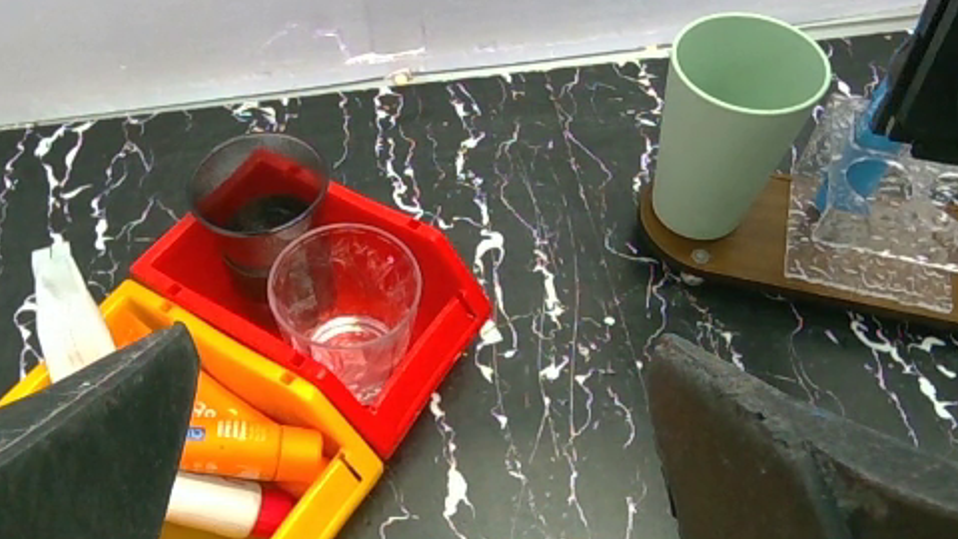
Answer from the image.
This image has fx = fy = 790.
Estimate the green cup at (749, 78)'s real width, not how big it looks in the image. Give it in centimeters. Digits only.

7.9

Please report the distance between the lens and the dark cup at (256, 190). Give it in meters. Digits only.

0.498

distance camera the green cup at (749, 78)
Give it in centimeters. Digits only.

48.4

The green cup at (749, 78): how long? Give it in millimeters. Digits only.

138

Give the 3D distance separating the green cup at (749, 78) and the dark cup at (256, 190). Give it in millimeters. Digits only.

317

